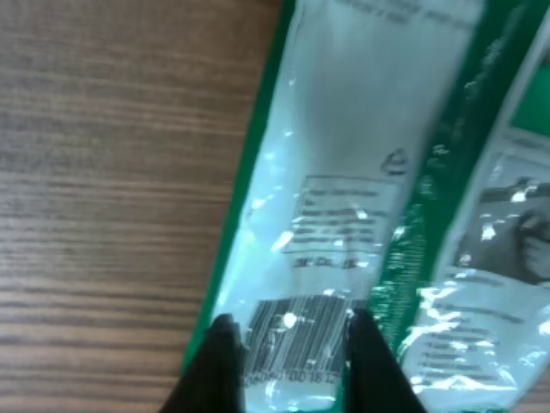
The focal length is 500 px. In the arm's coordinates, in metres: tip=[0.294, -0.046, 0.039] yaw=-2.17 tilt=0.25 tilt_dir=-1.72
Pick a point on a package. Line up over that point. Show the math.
Package: at (501, 11)
Spot straight below the gripper: (271, 248)
Error right in the picture ≈ 0.061 m
Error up in the picture ≈ 0.059 m
Picture right, in the arm's axes = (cos(yaw), sin(yaw)) = (cos(-2.17), sin(-2.17)) = (-0.564, -0.826)
Picture up, in the arm's axes = (-sin(yaw), cos(yaw)) = (0.826, -0.564)
Move = error right × picture right + error up × picture up = 0.061 × (-0.564, -0.826) + 0.059 × (0.826, -0.564) = (0.014, -0.084) m
Goal = tip + move = (0.294, -0.046) + (0.014, -0.084) = (0.308, -0.130) m
Length of the move = √(0.014² + (-0.084)²) = 0.085 m
Lined up before the move (within 0.02 m)? 0.085 ≥ 0.02, so no
